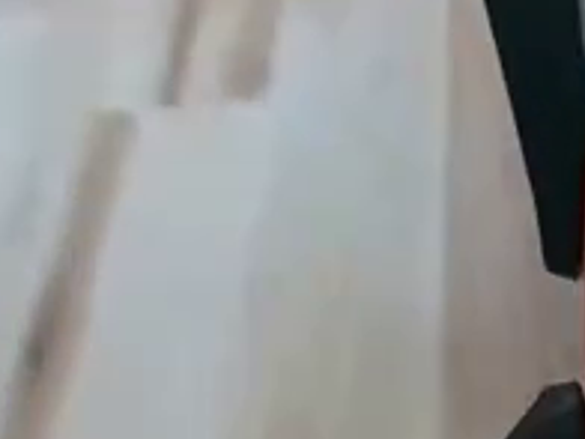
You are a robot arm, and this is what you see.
i need the depth for pixel (x=562, y=58)
(Unit: m)
Answer: about 0.106 m
Taking depth into account, what's the distance between pixel (x=473, y=234) and pixel (x=419, y=46)? (Unit: m)
Answer: about 0.061 m
Of the two, pixel (x=473, y=234) and pixel (x=16, y=22), which is closest to the camera?
Answer: pixel (x=473, y=234)
I'd like the distance from the camera to pixel (x=419, y=46). (Unit: m)
Answer: about 0.243 m
Compare the depth of pixel (x=362, y=395) and pixel (x=550, y=67); which is closer to the camera?
Answer: pixel (x=550, y=67)
Is it more than 0.3 m from the camera to pixel (x=252, y=434)? True or false?
Answer: false
